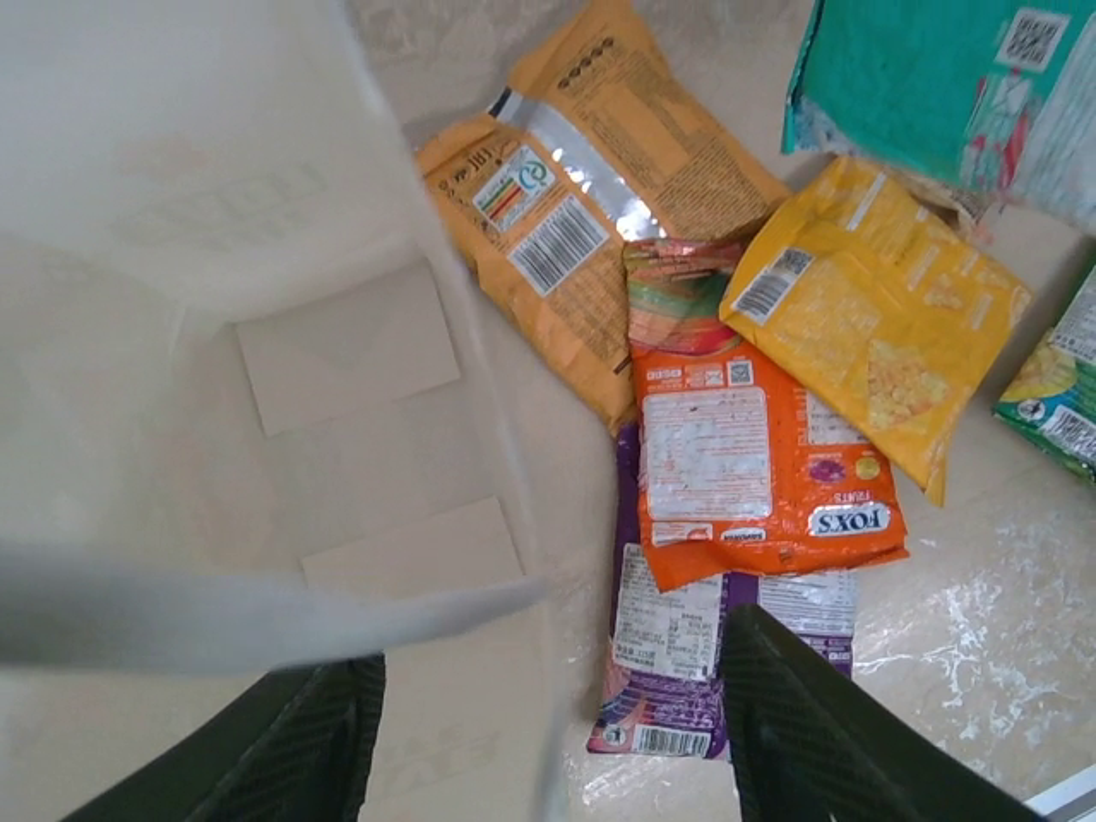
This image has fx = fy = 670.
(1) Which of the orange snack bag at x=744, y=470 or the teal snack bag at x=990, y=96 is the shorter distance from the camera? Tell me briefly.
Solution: Looks like the teal snack bag.
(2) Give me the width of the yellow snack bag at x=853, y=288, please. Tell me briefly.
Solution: Close to 128 millimeters.
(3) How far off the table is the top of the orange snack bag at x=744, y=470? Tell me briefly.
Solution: It reaches 40 millimeters.
